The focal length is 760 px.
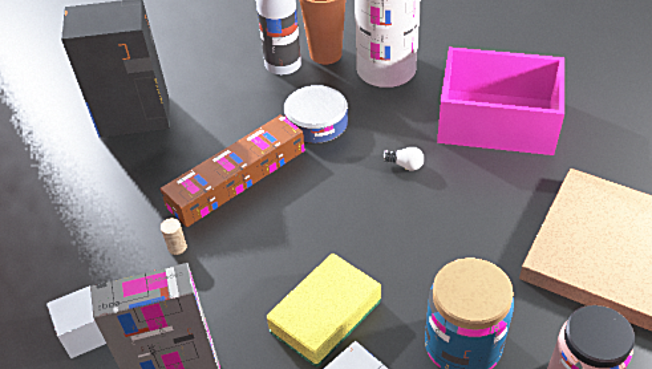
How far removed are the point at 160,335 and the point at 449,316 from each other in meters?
0.270

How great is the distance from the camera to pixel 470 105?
3.170 feet

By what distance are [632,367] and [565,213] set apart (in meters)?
0.199

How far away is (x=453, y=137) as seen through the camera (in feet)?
3.319

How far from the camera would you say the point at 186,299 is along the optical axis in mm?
663

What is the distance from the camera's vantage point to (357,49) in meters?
1.095

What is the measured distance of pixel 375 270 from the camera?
0.887 metres

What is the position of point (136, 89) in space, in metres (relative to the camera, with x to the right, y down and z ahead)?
(-0.245, -0.122, 1.010)

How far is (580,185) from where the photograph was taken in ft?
3.044

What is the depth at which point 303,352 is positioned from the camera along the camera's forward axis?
801mm

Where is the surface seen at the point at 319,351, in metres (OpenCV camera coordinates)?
(-0.007, 0.173, 0.785)

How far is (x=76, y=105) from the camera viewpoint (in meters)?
1.108

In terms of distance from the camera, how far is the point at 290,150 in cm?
100.3

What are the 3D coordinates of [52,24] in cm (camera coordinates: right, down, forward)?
(-43.1, -25.2, 124.2)
